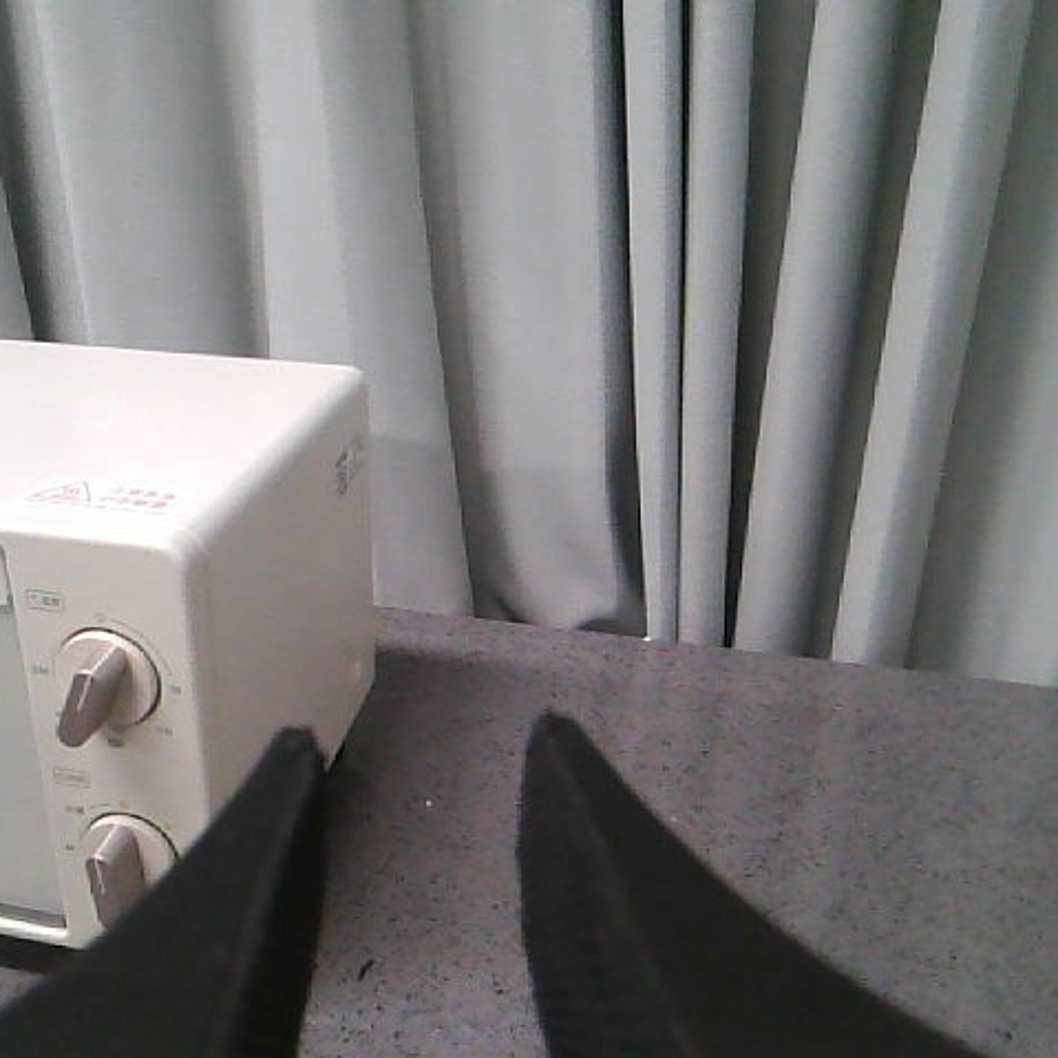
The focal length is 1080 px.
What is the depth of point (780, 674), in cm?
63.8
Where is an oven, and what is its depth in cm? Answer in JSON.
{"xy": [54, 575], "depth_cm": 35.3}
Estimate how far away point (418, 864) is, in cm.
49.3
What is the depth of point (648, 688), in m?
0.627
